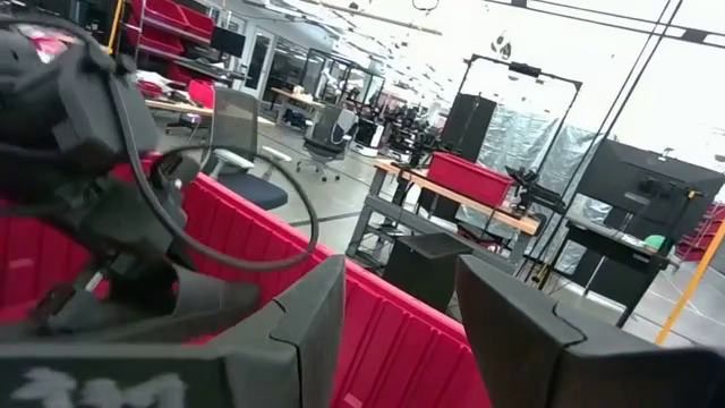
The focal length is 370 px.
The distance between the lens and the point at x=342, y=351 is 42.0 centimetres.
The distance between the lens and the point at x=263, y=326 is 6.3 centimetres.
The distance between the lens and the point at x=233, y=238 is 47.9 centimetres.
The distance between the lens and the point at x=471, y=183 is 247.4 centimetres.
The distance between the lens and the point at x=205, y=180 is 50.3 centimetres.
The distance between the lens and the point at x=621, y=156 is 213.9 centimetres.
